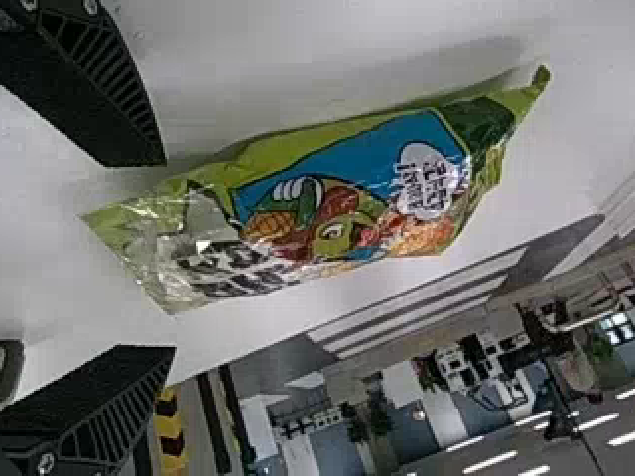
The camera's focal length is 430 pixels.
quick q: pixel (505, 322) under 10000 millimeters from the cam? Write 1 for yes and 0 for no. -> 1
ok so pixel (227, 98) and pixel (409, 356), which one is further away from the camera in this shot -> Pixel (409, 356)
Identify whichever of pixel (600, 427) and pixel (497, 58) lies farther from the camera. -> Pixel (600, 427)
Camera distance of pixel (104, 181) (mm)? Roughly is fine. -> 217 millimeters
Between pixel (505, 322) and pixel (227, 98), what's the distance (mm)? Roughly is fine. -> 6840 millimeters
